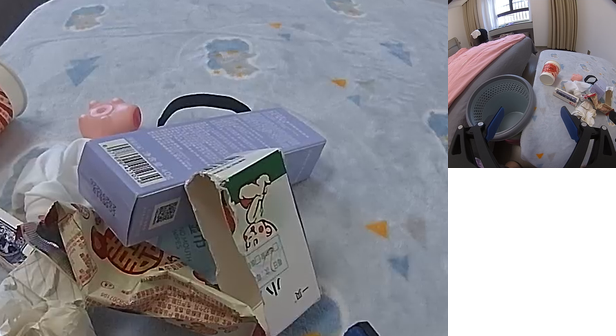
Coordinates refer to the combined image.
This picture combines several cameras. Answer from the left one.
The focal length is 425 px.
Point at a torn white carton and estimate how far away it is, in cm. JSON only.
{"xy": [269, 241], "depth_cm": 17.9}
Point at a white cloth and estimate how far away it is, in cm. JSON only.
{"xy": [52, 179], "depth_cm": 24.9}
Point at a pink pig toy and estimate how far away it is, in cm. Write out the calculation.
Position in the image: (113, 113)
Edge pixels: (77, 122), (141, 114)
Span in the image = sqrt((141 - 77)^2 + (122 - 114)^2) = 64 px
True span: about 4.7 cm
Distance from the camera = focal length * true span / span in the image = 425 * 4.7 / 64 = 31.2 cm
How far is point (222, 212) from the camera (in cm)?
17.1
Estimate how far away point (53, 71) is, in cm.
40.1
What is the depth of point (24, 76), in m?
0.40
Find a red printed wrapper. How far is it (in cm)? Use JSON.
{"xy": [165, 290], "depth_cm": 18.5}
